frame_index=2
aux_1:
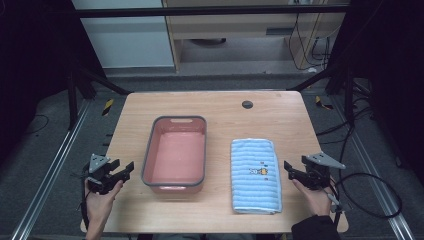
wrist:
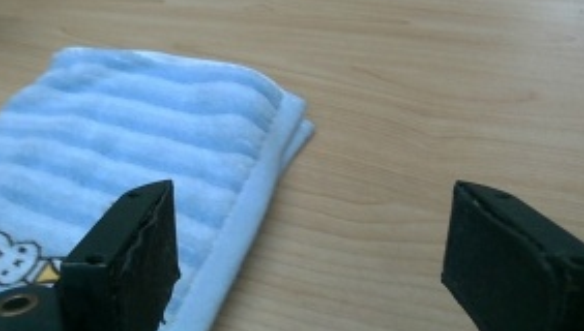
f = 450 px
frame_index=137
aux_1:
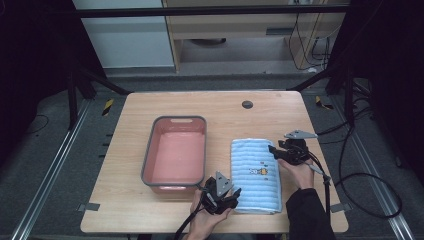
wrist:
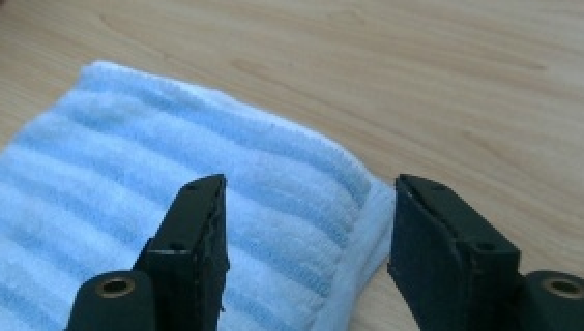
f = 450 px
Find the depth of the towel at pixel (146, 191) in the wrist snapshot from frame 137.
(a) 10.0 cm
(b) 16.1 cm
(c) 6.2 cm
(b)
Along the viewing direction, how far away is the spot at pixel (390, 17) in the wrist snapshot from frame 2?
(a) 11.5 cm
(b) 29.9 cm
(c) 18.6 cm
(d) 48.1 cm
(b)
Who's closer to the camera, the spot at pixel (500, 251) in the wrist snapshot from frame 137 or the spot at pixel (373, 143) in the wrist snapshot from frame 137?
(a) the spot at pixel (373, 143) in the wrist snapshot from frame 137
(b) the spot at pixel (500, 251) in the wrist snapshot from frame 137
(b)
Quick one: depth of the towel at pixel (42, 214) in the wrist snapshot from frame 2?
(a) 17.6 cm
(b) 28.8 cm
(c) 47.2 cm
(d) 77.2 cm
(a)
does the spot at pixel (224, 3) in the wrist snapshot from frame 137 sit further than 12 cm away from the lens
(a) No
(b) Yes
(b)
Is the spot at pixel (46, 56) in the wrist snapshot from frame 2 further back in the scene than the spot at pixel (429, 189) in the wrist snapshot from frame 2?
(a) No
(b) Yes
(b)
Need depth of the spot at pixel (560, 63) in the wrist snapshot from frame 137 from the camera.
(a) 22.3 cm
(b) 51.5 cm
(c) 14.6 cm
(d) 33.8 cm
(a)
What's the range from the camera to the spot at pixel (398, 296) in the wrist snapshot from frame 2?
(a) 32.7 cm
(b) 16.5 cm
(b)
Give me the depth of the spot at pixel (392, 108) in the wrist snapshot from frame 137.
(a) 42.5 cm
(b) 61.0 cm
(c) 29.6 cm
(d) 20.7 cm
(d)
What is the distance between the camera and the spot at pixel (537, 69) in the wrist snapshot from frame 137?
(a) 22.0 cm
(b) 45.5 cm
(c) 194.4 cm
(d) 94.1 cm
(a)
